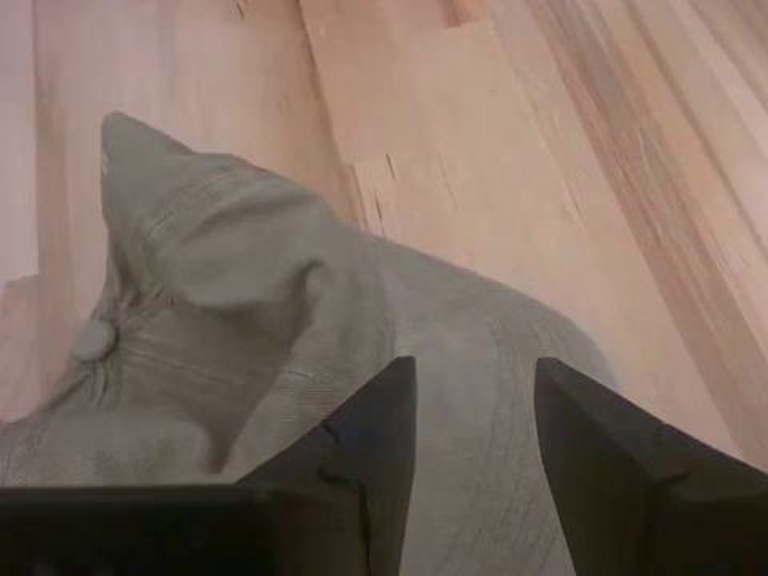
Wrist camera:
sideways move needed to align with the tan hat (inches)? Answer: Left by 2.5in.
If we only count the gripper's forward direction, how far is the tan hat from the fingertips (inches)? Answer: 2.2in.
